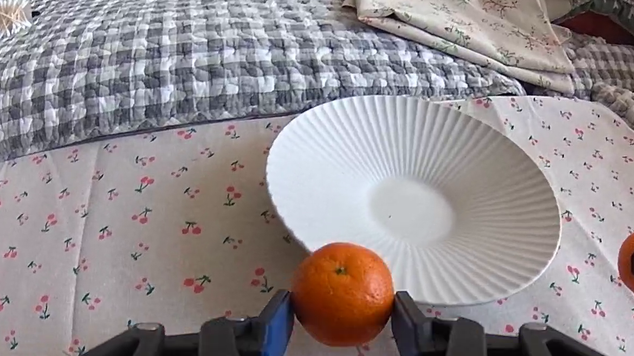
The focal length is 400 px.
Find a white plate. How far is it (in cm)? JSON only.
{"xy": [416, 181], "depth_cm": 32.7}
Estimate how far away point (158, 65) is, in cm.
34.3
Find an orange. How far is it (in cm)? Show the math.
Pixel: (341, 286)
Edge pixels: (291, 294), (394, 294)
Size in the image = 394 - 291 = 103 px
Actual size ~ 3.7 cm
Distance = focal length * actual size / size in the image = 400 * 3.7 / 103 = 14.4 cm
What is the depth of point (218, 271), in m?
0.25
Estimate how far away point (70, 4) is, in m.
0.47
